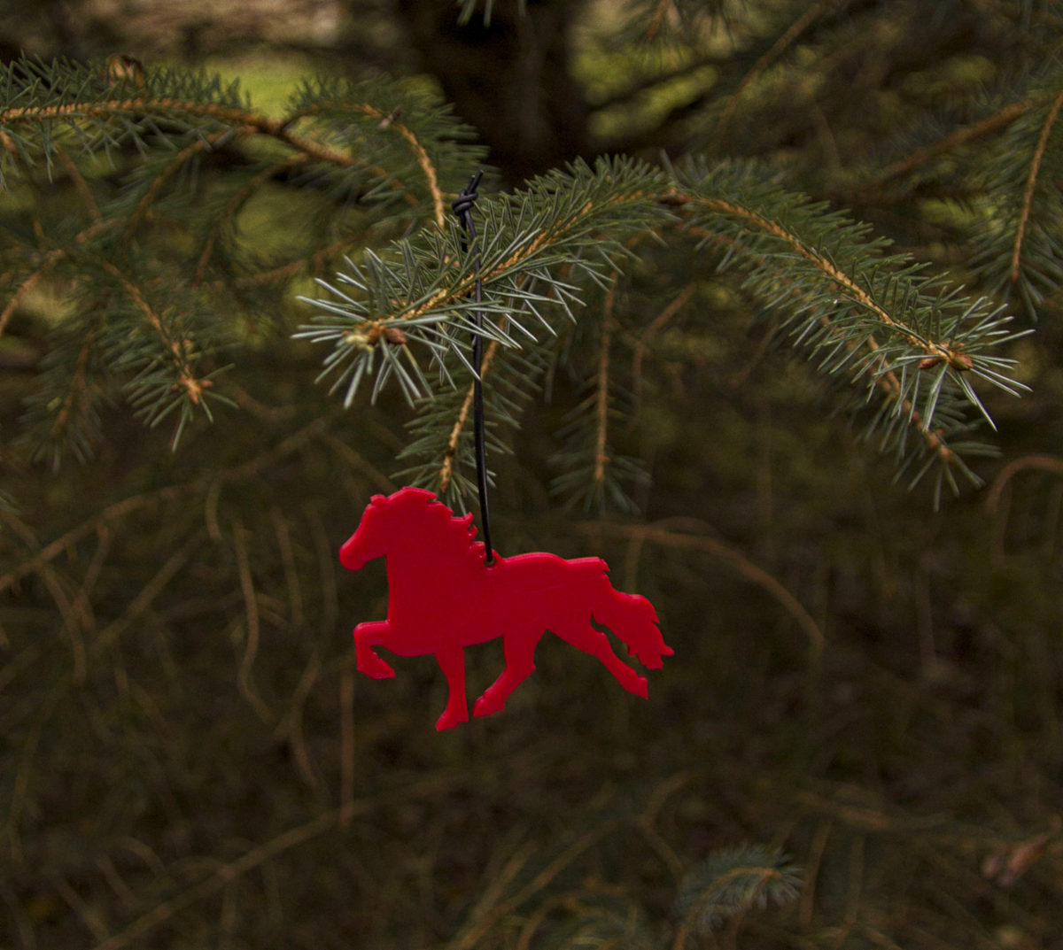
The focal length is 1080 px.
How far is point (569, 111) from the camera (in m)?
0.554
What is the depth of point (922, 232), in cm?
38.9
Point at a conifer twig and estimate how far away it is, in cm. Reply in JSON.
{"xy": [732, 559], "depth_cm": 45.0}
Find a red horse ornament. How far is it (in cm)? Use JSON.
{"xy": [485, 603], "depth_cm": 27.1}
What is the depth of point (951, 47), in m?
0.501
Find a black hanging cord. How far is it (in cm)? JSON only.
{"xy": [477, 362], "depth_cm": 24.7}
